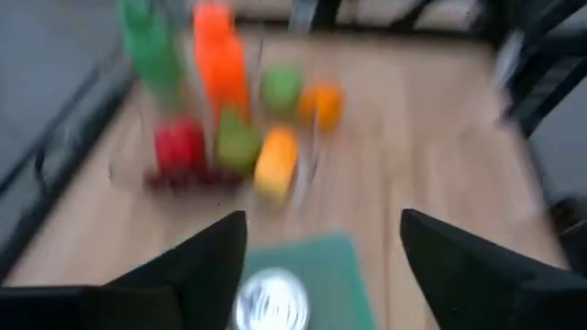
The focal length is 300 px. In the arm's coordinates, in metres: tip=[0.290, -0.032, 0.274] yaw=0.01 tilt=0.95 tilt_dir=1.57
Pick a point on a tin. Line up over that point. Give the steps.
Tin: at (271, 298)
Going straight down, the gripper lands at: (301, 319)
Gap right in the image ≈ -0.034 m
Gap up in the image ≈ 0.020 m
Image right, in the arm's axes = (cos(yaw), sin(yaw)) = (cos(0.01), sin(0.01)) = (1.000, 0.010)
Image up, in the arm's axes = (-sin(yaw), cos(yaw)) = (-0.010, 1.000)
Move = gap right × image right + gap up × image up = -0.034 × (1.000, 0.010) + 0.020 × (-0.010, 1.000) = (-0.034, 0.020) m
Target = tip + move = (0.290, -0.032) + (-0.034, 0.020) = (0.256, -0.012) m
Distance to move = √((-0.034)² + 0.020²) = 0.039 m
Lined up to begin with (within 0.02 m)? 0.039 ≥ 0.02, so no
